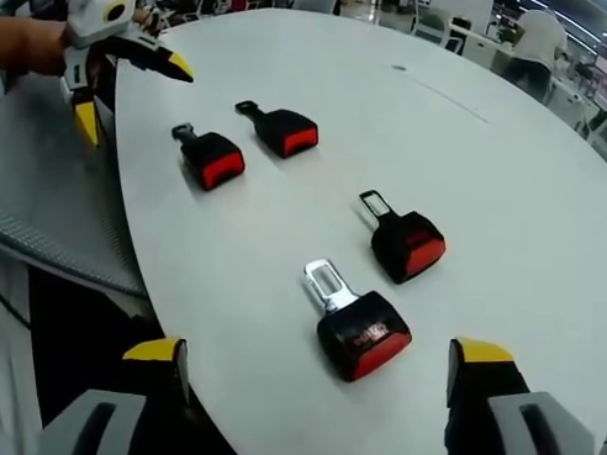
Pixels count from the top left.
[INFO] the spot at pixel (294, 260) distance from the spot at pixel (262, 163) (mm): 132
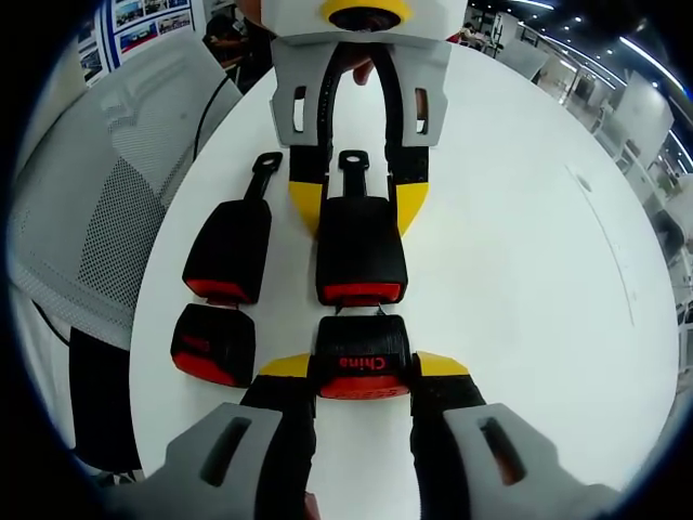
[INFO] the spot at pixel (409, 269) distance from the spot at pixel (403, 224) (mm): 32
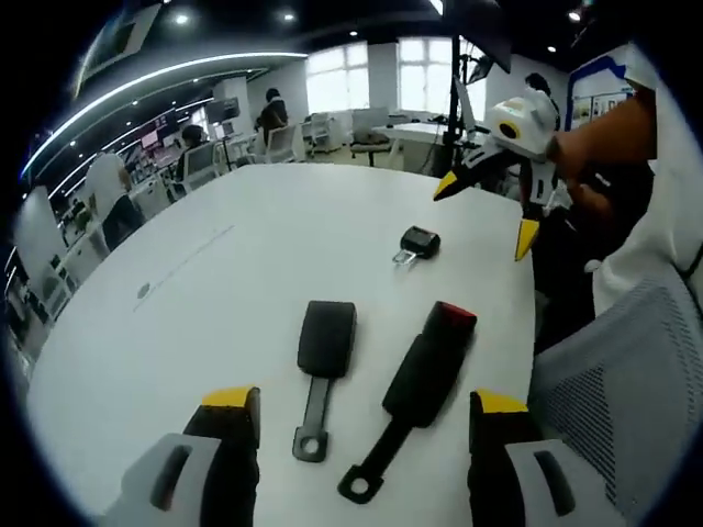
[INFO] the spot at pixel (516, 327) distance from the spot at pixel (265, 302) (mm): 310
